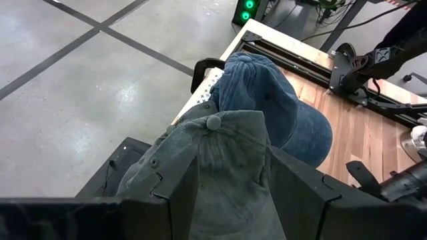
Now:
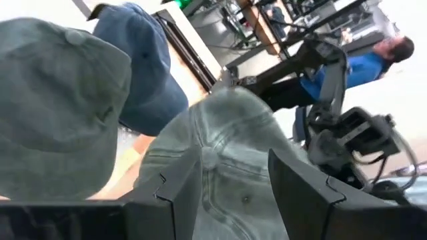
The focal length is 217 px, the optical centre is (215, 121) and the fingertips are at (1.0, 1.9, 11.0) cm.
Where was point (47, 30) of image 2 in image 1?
[193, 128]
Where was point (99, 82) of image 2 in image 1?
[245, 149]
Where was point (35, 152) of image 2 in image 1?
[220, 236]
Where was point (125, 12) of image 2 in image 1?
[238, 69]
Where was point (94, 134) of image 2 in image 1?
[261, 202]
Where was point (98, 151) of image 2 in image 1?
[269, 214]
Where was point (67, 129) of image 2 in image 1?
[237, 207]
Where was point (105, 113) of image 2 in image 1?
[260, 175]
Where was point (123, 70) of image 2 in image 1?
[261, 128]
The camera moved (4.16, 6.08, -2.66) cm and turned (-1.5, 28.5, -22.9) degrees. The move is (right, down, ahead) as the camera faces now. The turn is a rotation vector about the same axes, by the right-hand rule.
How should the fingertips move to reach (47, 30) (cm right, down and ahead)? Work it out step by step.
Match in image 1: (193, 128)
Lens distortion: small
Without the rotation = (193, 128) rotated by (1.5, -28.5, 22.9) degrees = (70, 88)
Disparity in y = 88 − 30 = 58 px
Pixels from centre = 88 − 121 = -33 px
Depth = (focal length × move down − pixels from centre × move ahead) / disparity = (217 × 6.08 − (-33) × (-2.66)) / 58 = (1319.36 − 87.78) / 58 = 1231.58 / 58 = 21.2 cm
Right of the camera ≈ -16.6 cm
Down from the camera ≈ -9.1 cm
From the fingertips = (right, down, depth) − fingertips = (-16.6, -9.1, 21.2) − (1.0, 1.9, 11.0) = (-17.6, -11.0, 10.2) cm
Between the fingers? no
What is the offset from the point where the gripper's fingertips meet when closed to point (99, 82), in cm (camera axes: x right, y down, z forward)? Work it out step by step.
Match in image 1: (245, 149)
Lens distortion: small
Without the rotation = (245, 149) rotated by (1.5, -28.5, 22.9) degrees = (123, 132)
Disparity in y = 132 − 82 = 50 px
Pixels from centre = 132 − 121 = 11 px
Depth = (focal length × move down − pixels from centre × move ahead) / disparity = (217 × 6.08 − 11 × (-2.66)) / 50 = (1319.36 − (-29.26)) / 50 = 1348.62 / 50 = 27.0 cm
Right of the camera ≈ -14.5 cm
Down from the camera ≈ -5.0 cm
From the fingertips = (right, down, depth) − fingertips = (-14.5, -5.0, 27.0) − (1.0, 1.9, 11.0) = (-15.5, -6.9, 16.0) cm
Between the fingers? no
